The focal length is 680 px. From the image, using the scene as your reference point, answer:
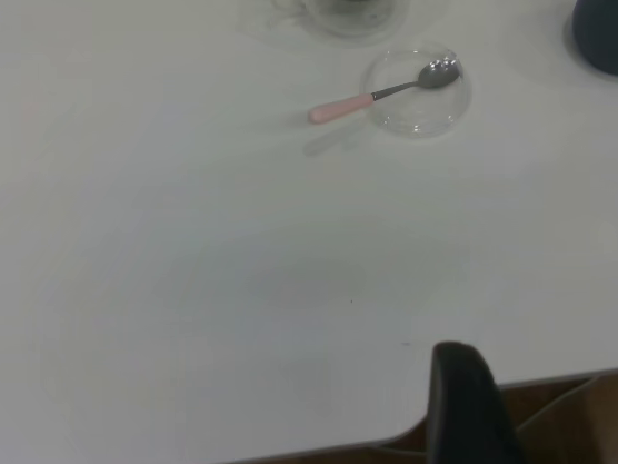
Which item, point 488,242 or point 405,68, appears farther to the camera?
point 405,68

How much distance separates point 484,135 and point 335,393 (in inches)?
18.59

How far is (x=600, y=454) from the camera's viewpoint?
3.871 feet

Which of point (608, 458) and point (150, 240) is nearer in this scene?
point (150, 240)

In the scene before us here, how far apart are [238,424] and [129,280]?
134mm

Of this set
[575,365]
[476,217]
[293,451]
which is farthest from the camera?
[476,217]

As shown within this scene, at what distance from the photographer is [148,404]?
466mm

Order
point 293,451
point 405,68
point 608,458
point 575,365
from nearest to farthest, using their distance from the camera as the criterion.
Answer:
point 293,451 → point 575,365 → point 405,68 → point 608,458

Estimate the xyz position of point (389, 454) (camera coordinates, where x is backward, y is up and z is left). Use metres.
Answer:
(-1.193, -0.389, -0.141)

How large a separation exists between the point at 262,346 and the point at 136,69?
271 mm

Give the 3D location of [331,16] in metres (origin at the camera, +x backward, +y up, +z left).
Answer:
(-0.599, 0.189, -0.020)

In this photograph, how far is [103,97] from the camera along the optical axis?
57.5cm

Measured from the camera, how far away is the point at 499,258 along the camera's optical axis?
501 millimetres

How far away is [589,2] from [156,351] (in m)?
0.426

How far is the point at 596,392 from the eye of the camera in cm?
122.6

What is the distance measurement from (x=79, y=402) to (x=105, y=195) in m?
0.160

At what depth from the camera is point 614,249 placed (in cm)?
50.0

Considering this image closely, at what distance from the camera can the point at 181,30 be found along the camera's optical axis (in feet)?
1.980

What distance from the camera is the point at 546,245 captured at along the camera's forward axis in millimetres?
503

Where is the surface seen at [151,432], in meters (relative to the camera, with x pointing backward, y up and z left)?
(-0.458, -0.134, 0.105)

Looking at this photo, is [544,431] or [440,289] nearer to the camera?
[440,289]

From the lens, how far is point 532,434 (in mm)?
1198

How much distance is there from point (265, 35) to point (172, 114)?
0.361 ft
